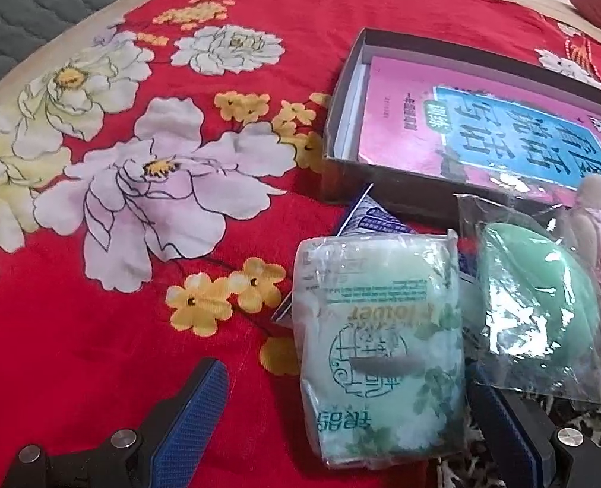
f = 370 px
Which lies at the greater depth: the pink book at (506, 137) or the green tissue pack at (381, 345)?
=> pink book
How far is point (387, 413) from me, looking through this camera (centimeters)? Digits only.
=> 10.4
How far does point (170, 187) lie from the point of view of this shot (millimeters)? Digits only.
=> 182
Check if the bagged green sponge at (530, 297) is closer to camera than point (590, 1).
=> yes
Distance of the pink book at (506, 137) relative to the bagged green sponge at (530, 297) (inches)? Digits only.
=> 7.6
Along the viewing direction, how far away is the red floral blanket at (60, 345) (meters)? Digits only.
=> 0.144
